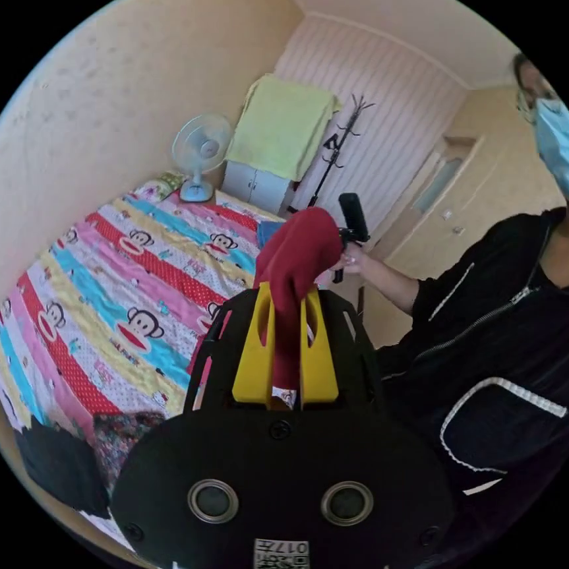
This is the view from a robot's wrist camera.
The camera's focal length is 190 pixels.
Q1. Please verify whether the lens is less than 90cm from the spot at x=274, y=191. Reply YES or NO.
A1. NO.

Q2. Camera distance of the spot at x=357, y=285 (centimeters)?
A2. 232.6cm.

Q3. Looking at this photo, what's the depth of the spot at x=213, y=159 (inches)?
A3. 42.0in.

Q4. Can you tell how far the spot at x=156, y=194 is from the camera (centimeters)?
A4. 103.2cm.

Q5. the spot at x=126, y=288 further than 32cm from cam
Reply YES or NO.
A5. YES.

